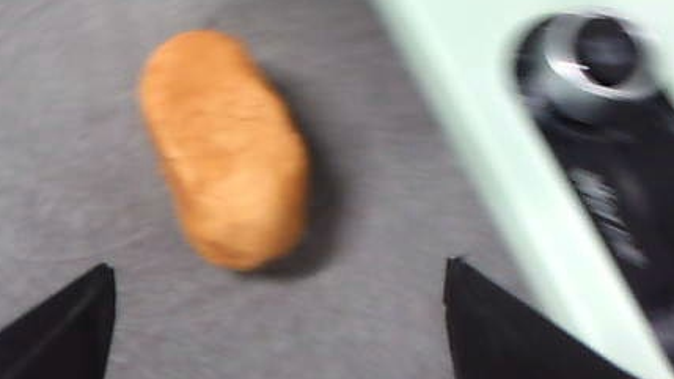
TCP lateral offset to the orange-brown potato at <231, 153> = left: 17 millimeters
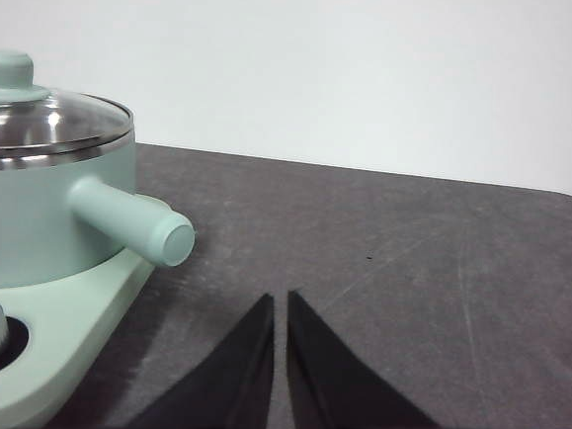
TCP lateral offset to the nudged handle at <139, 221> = left: 78 millimeters
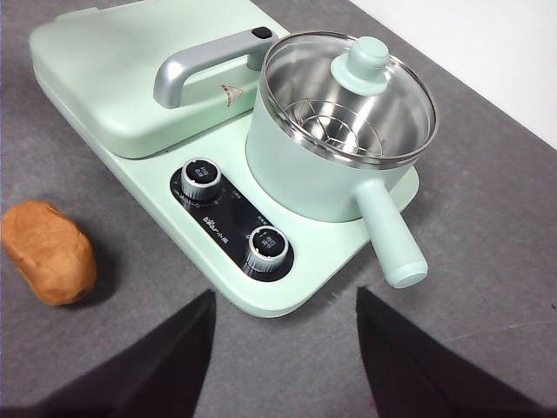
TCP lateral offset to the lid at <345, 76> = right: 46 millimeters
